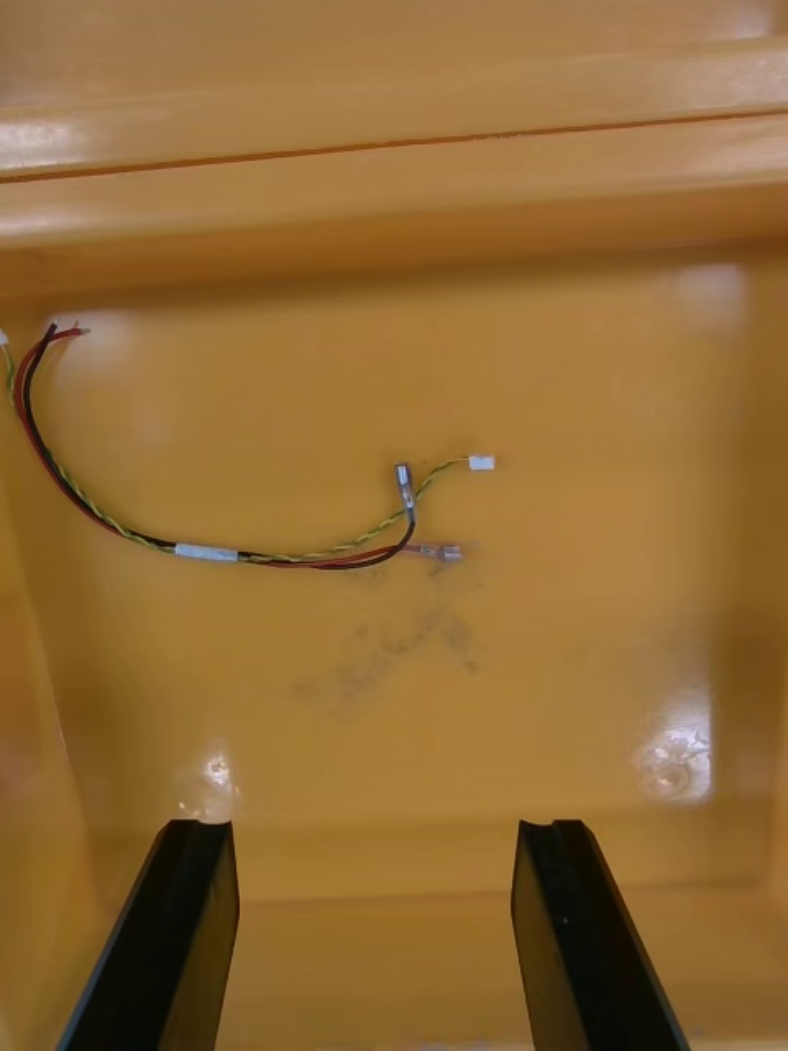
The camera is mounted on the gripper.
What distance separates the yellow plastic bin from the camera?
Around 7.3 inches.
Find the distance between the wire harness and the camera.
Estimated at 9.7 inches.
